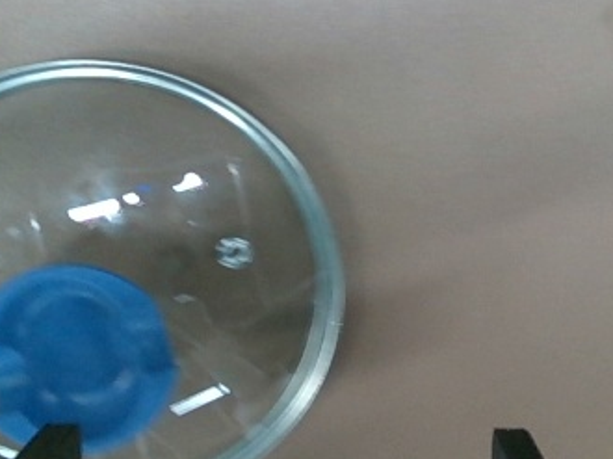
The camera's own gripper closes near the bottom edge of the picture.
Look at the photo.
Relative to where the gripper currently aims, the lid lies 3.1 in to the left and 1.1 in up.
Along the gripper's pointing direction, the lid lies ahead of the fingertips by 3.7 in.
